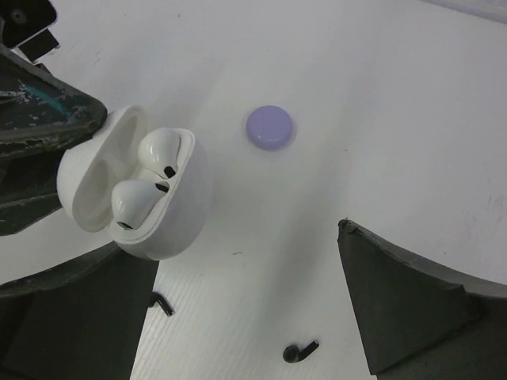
Operator: Would the lilac puck lead if the white earbud near [135, 197] and the lilac puck got reeled in toward the camera together?
Robot: no
Operator: If I flick the white earbud near [135, 197] sideways toward whichever left-or-right border of the image is closest, does it go right or left?
Robot: left
Operator: Placing a thin print of this photo face down on a lightbox and looking down through the paper, which side would the white earbud near [135, 197] appear on: left or right?
Robot: right
Operator: Rejecting the object shown higher in the frame, which of the lilac puck or the white earbud near [135, 197] would be chosen?
Robot: the white earbud
Operator: A robot reported the white earbud near [135, 197] as the more distant object compared with the black earbud near [293, 355]. Was that report accurate?
Robot: no
